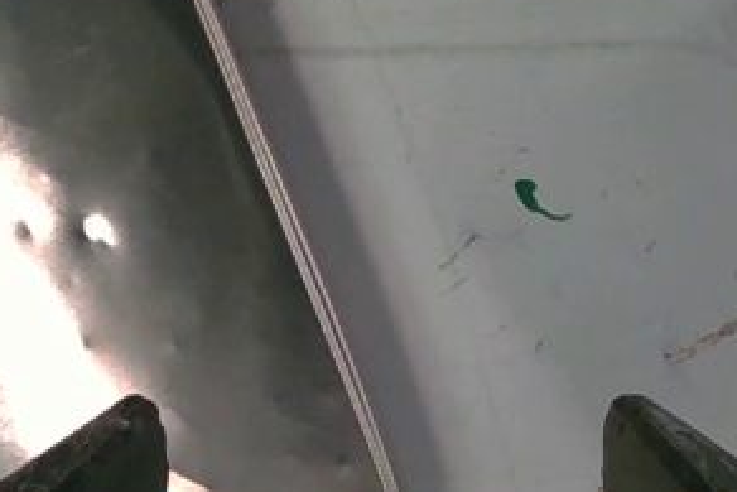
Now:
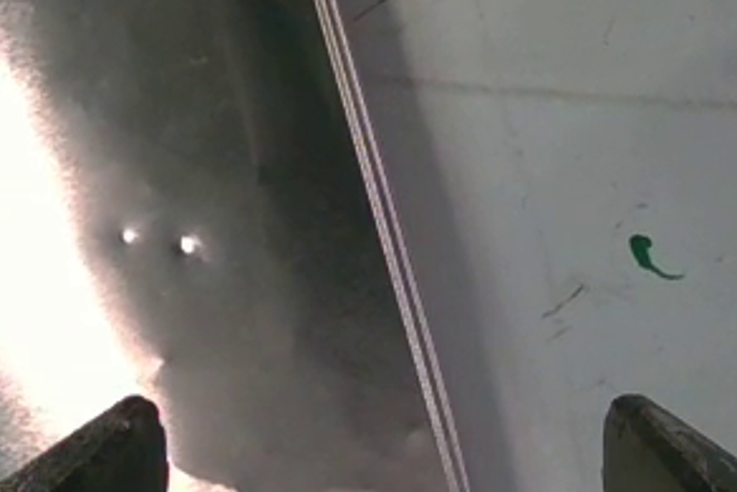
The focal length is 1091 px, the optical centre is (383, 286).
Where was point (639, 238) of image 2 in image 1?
[524, 182]
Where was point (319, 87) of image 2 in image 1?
[199, 64]
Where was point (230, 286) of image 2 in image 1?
[136, 266]
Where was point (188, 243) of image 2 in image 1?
[90, 228]
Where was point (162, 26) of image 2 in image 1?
[45, 20]
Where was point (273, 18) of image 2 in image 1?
[149, 2]
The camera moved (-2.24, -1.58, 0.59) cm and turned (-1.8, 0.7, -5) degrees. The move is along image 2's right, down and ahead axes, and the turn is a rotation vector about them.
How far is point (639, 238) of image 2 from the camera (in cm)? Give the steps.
Match in image 1: (524, 182)
Lens distortion: small
Without the rotation = (524, 182) rotated by (1.8, -0.7, 5) degrees = (521, 160)
Shift in x = 521 - 639 = -118 px
Pixels from centre = 521 - 383 = 138 px
Depth = (focal length × move right - pixels from centre × move ahead) / shift = (1091 × (-2.24) - 138 × 0.59) / (-118) = (-2443.84 - 81.42) / (-118) = -2525.26 / (-118) = 21.4 cm
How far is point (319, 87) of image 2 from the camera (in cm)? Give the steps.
Match in image 1: (199, 64)
Lens distortion: small
Without the rotation = (199, 64) rotated by (1.8, -0.7, 5) degrees = (206, 12)
Shift in x = 206 - 319 = -113 px
Pixels from centre = 206 - 383 = -177 px
Depth = (focal length × move right - pixels from centre × move ahead) / shift = (1091 × (-2.24) - (-177) × 0.59) / (-113) = (-2443.84 - (-104.43)) / (-113) = -2339.41 / (-113) = 20.7 cm
